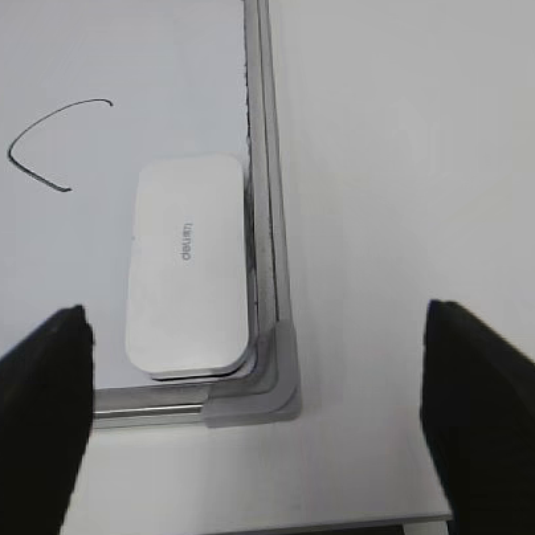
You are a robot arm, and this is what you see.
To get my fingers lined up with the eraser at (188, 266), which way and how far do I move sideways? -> 3.1cm left
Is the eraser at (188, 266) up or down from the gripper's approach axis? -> down
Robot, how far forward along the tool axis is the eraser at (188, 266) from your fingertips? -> about 19.3cm
